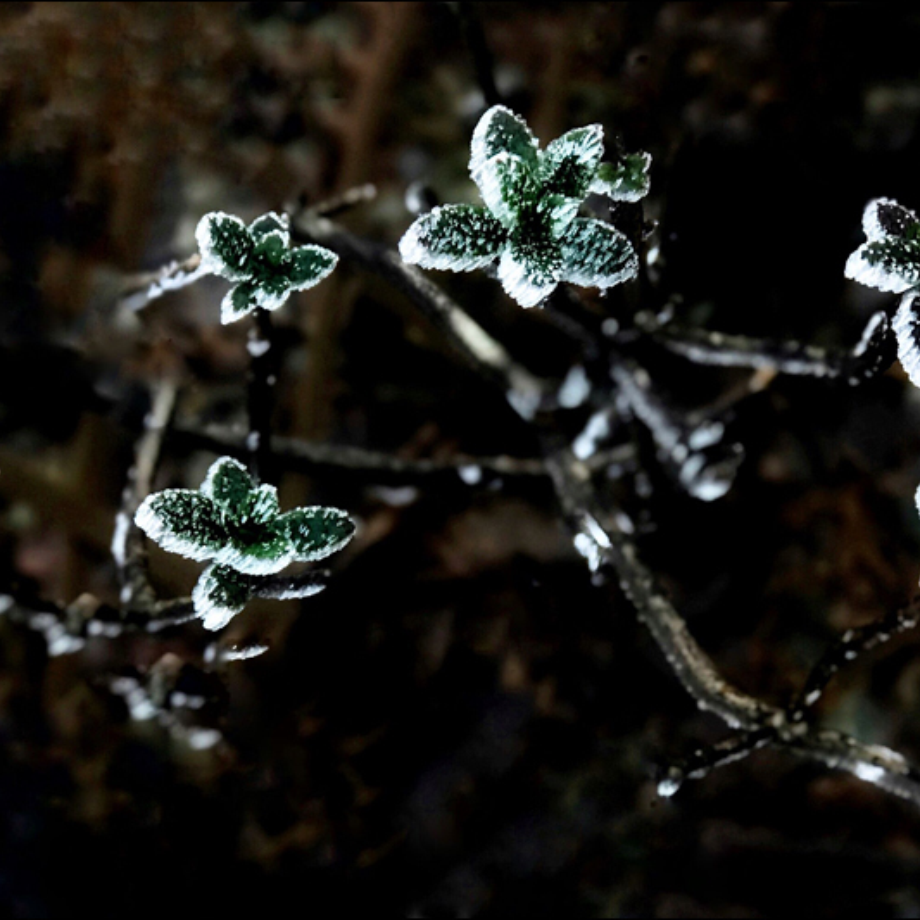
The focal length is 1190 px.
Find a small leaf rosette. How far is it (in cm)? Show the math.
Location: (534, 211)
Edge pixels: (401, 240), (649, 187)
Span in pixels = √((649 − 401)² + (240 − 187)²) = 254 px
Physical span ≈ 4.6 cm
Distance from the camera = focal length × physical span ÷ span in pixels = 1190 × 4.6 ÷ 254 = 21.6 cm
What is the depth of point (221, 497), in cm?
23.0
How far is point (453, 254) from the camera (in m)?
0.213
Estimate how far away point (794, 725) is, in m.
0.261
